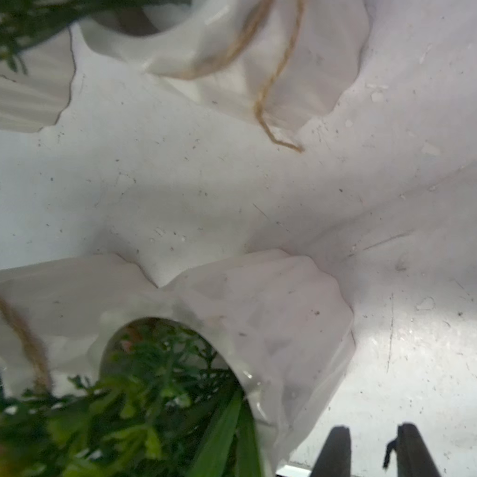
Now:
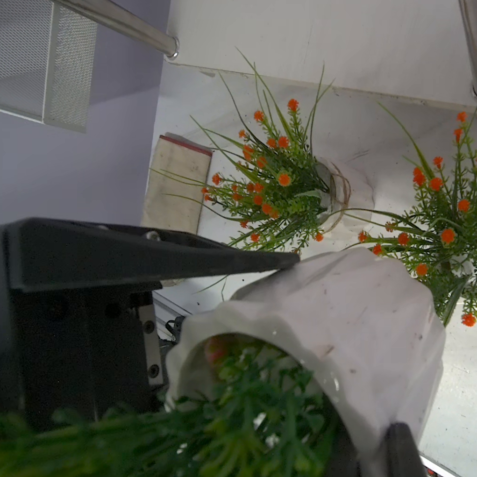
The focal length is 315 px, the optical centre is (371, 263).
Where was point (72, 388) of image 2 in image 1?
moved
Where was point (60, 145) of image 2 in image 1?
out of view
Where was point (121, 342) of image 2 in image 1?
moved
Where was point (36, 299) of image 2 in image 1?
moved
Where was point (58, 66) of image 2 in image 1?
out of view
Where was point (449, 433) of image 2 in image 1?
[337, 413]
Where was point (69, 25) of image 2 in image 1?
out of view
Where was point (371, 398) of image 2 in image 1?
moved
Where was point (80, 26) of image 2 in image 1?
out of view
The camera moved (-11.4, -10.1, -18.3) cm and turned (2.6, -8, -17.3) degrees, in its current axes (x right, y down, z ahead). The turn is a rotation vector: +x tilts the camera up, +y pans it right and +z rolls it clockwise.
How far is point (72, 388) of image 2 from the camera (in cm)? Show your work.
In image 1: it moved, so can't triangulate
Estimated depth ≈ 11.8 cm
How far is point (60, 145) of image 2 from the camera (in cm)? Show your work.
In image 1: out of view, so can't triangulate
Estimated depth ≈ 52.6 cm
